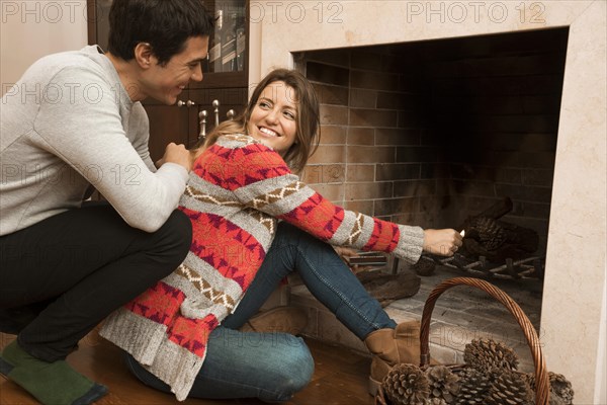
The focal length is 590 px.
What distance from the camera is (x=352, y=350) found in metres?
1.71

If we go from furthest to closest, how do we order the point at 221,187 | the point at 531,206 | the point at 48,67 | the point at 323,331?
the point at 531,206
the point at 323,331
the point at 221,187
the point at 48,67

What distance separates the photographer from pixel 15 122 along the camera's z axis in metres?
1.13

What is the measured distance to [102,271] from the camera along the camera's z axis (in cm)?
126

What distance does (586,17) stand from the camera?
1232 millimetres

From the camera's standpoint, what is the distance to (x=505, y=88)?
2.14 metres

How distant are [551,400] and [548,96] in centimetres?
129

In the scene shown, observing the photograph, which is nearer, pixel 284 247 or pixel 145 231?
pixel 145 231

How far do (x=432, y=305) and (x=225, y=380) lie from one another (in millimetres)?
481

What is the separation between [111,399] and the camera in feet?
4.41

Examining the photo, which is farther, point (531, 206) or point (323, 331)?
point (531, 206)

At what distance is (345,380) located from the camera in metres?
1.52

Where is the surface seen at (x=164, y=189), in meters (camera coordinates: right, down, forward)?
(-0.29, -0.03, 1.21)

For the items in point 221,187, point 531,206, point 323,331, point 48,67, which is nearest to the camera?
point 48,67

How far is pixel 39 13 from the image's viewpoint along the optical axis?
2682mm

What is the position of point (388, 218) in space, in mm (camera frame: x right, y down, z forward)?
(315, 58, 2164)

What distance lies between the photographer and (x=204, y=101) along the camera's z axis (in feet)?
6.99

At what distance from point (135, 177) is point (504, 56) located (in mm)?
1498

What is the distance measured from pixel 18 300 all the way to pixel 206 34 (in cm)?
69

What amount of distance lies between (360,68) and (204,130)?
59cm

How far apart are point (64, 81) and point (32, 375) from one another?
644mm

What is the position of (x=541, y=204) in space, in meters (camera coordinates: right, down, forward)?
(0.85, 0.01, 2.11)

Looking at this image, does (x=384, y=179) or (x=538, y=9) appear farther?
(x=384, y=179)
